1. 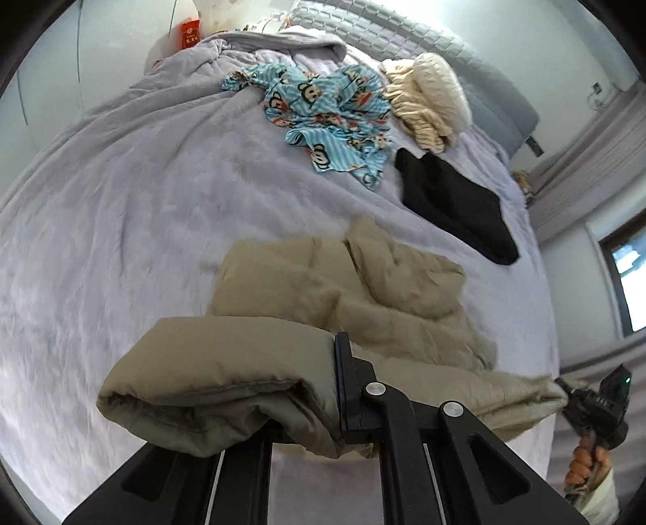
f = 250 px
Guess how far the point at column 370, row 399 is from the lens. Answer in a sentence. It's about 6.9cm away.
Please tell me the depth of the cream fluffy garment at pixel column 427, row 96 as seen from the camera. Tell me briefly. Looks like 67.6cm.
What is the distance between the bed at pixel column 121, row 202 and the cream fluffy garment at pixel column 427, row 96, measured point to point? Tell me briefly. About 95.9cm.
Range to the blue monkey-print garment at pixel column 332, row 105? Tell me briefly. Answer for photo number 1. Maybe 47.8cm.
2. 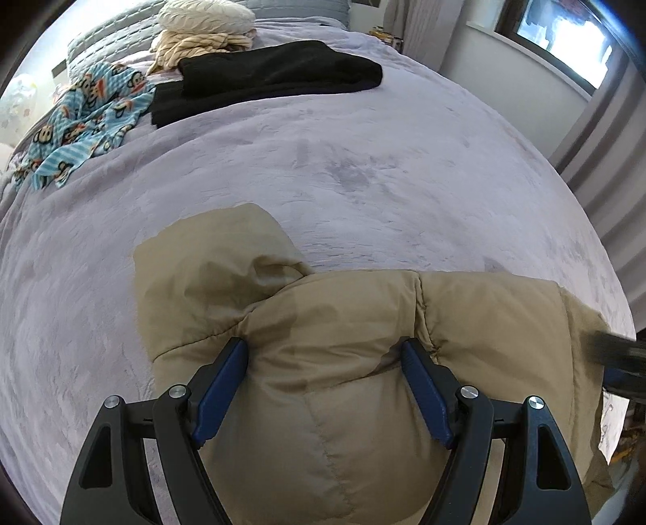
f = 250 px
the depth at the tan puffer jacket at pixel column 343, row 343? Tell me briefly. About 11.1cm.
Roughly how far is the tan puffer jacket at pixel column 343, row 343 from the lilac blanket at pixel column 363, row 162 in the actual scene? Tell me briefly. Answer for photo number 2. Estimated: 24.8cm.
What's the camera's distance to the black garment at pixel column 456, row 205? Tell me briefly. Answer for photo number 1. Roughly 57.0cm from the viewpoint.
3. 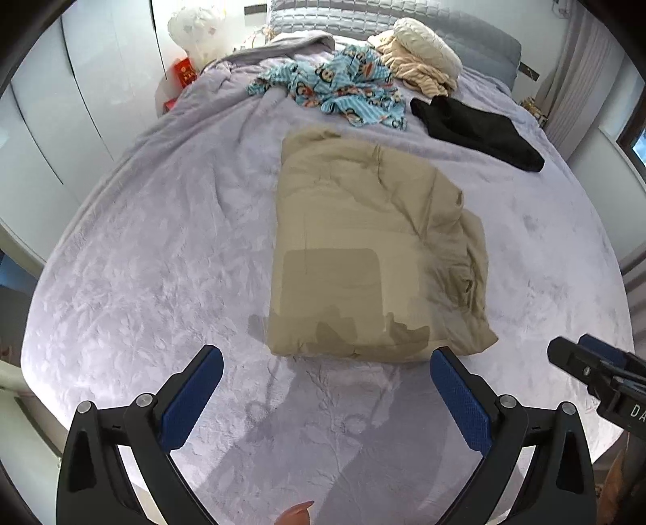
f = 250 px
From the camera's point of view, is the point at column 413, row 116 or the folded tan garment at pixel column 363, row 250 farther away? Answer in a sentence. That would be the point at column 413, row 116.
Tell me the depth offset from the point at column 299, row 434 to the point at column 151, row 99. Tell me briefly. Roughly 87.9cm farther from the camera.
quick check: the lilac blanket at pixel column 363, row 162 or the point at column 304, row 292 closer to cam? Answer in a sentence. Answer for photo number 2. The point at column 304, row 292 is closer to the camera.
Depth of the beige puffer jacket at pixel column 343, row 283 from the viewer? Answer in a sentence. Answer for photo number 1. It's about 36.3cm away.
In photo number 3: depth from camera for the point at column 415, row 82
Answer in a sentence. Its depth is about 73.7cm.
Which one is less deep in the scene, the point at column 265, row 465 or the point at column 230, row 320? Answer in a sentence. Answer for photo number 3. The point at column 265, row 465 sits closer.
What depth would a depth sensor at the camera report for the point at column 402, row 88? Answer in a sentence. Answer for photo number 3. The depth is 75.6cm.
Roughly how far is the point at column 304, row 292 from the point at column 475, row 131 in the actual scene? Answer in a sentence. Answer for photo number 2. It comes to 53.5cm.
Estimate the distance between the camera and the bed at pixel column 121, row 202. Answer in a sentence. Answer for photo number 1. That's 28.0cm.
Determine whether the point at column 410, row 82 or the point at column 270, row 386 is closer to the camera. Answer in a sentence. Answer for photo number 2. The closer one is the point at column 270, row 386.
